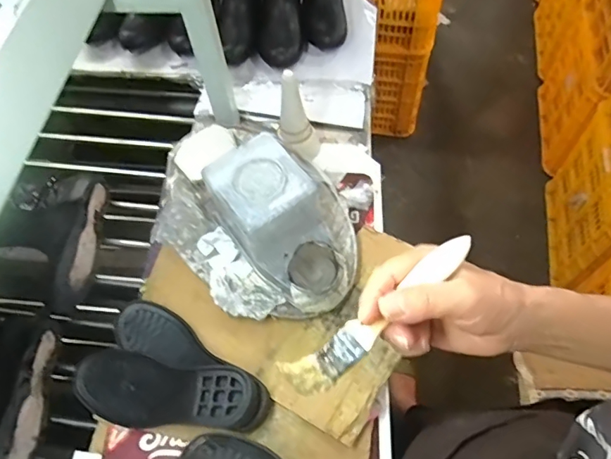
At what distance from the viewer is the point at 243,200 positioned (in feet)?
1.787

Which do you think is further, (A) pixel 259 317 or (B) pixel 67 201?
(B) pixel 67 201

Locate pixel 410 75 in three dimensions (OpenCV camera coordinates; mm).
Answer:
(318, -467, 1458)

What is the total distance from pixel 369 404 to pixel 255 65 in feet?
1.994

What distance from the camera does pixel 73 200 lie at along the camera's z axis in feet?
2.389

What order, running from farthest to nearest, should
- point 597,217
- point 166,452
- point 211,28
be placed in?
point 597,217 → point 211,28 → point 166,452

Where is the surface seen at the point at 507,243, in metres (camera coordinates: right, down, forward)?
(0.609, 0.044, 1.449)

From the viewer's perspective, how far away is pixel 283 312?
23.64 inches

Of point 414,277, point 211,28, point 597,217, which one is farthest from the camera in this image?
point 597,217

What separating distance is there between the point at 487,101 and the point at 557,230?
2.092ft

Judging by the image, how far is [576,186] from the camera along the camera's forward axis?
52.13 inches

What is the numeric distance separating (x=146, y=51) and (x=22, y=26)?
471mm

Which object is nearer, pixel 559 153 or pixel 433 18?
pixel 433 18

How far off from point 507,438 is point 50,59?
54.6 centimetres

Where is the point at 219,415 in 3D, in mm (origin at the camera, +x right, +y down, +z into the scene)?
(-91, 199, 513)

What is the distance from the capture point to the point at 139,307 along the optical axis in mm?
619

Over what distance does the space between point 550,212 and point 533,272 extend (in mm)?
195

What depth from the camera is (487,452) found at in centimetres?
39.9

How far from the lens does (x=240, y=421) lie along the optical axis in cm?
50.9

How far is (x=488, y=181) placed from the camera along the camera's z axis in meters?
1.631

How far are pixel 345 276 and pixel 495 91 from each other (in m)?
1.508

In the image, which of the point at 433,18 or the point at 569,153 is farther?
the point at 569,153

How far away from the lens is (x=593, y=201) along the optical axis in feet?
3.970
